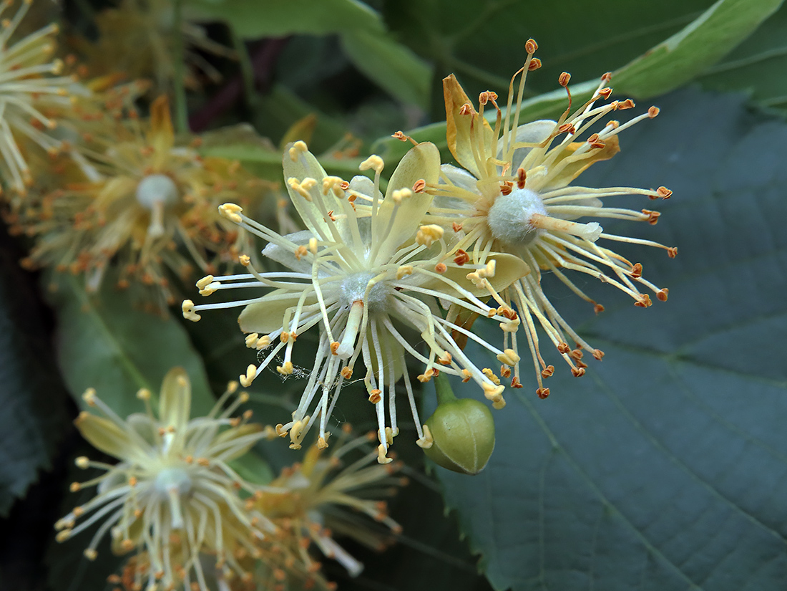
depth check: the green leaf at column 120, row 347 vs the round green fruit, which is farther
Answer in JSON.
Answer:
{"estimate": "green leaf"}
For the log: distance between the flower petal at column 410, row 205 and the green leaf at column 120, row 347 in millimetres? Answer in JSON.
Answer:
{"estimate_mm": 39}
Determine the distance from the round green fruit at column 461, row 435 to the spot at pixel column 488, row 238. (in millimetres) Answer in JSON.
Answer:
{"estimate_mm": 12}
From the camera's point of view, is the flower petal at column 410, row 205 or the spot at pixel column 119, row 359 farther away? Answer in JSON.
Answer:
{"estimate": "spot at pixel column 119, row 359"}
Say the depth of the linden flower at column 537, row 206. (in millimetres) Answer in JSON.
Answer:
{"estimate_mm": 59}
